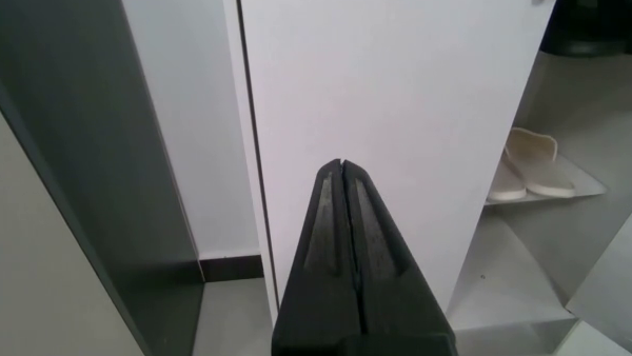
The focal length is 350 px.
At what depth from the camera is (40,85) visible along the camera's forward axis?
291 millimetres

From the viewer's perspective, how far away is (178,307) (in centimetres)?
57.8

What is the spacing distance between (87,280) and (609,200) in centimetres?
66.5

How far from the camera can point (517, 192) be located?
441mm

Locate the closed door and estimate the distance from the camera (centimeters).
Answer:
(400, 87), 28.5 centimeters

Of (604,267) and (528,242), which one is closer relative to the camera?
(604,267)

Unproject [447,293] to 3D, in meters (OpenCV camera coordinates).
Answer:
(0.176, 0.156, 0.456)

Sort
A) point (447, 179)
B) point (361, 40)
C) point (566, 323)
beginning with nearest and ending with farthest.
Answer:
1. point (361, 40)
2. point (447, 179)
3. point (566, 323)

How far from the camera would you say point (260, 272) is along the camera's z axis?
2.465 feet

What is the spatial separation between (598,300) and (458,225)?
30.0 cm

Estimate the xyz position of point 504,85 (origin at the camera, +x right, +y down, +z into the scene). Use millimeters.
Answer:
(161, -79, 294)

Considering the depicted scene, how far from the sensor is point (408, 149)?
319mm

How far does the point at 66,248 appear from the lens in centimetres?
34.2

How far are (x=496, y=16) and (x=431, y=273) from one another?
29.5 cm

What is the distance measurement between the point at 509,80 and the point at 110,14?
0.451 meters

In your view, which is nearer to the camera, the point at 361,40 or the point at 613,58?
the point at 361,40

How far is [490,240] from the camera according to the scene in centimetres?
65.4

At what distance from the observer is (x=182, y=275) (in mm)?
614
